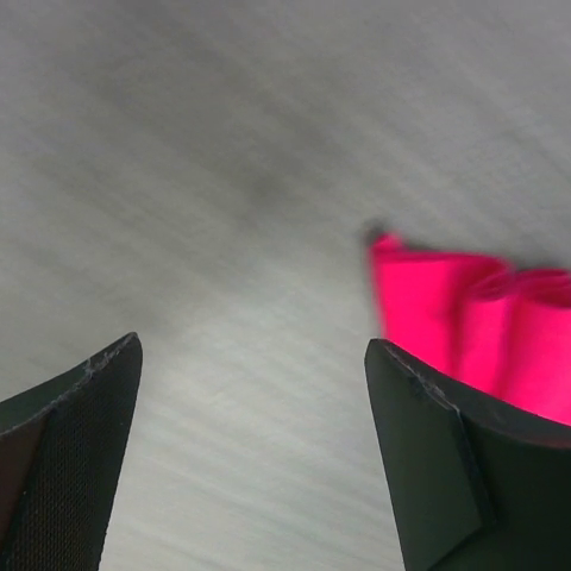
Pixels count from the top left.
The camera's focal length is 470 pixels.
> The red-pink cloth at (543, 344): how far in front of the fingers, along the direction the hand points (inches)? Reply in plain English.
Around 1.7 inches forward.
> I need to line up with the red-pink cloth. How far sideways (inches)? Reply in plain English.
5.5 inches to the right or so.
